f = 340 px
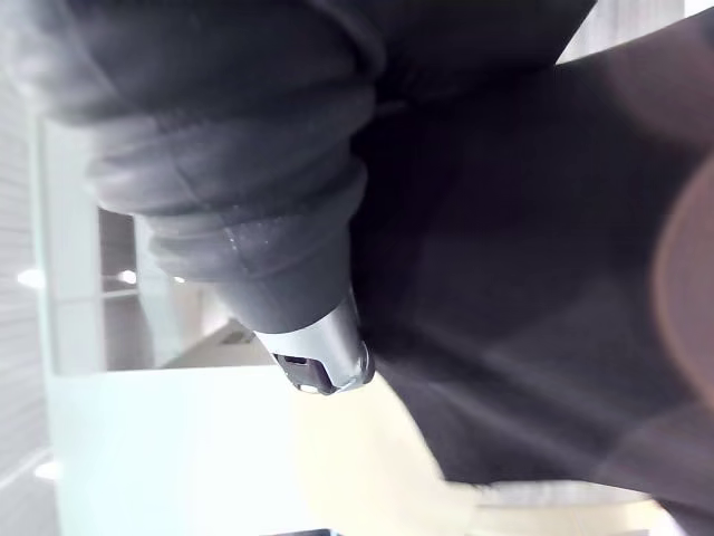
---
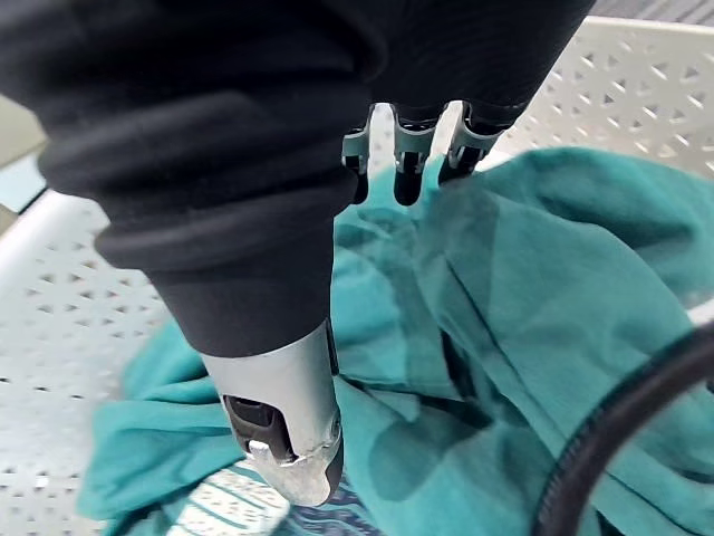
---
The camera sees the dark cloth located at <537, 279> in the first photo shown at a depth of 3.5 inches.
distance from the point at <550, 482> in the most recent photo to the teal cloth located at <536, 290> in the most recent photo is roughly 2.5 inches
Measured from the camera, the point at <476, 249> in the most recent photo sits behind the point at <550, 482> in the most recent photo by 1.0 inches.
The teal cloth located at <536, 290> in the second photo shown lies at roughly 4.9 inches from the camera.
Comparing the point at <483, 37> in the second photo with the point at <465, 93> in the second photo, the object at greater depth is the point at <465, 93> in the second photo.
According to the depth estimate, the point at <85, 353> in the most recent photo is 6.8 inches from the camera.
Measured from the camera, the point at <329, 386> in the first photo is 3.9 inches away.
